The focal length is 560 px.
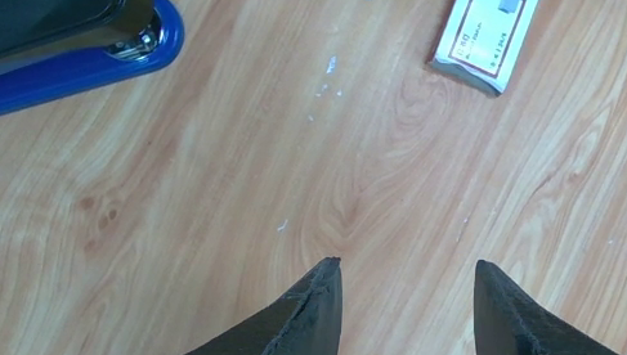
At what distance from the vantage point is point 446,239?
272 millimetres

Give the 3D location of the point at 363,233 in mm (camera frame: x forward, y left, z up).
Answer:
(271, -25, -27)

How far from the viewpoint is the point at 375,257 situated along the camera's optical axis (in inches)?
10.65

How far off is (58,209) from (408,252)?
0.520ft

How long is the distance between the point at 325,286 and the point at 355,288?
156 mm

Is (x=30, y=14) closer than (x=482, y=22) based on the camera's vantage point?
Yes

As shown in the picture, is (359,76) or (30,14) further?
(359,76)

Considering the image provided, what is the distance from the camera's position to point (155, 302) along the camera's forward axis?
266mm

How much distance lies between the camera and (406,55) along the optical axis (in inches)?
10.74

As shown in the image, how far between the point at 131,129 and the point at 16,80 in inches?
1.85

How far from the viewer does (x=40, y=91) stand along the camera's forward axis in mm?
258

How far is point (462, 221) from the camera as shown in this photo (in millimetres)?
273

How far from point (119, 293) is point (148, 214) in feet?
0.125

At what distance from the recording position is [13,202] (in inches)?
10.39

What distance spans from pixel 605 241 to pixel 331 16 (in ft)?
0.602

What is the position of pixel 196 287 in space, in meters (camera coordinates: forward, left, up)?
(0.267, 0.052, -0.051)

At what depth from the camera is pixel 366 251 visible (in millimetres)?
270

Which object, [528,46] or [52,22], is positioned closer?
[52,22]

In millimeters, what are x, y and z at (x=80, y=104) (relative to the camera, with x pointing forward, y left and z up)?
(266, 100, 31)

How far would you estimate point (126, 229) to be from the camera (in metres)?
0.266

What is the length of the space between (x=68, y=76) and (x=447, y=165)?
173 mm
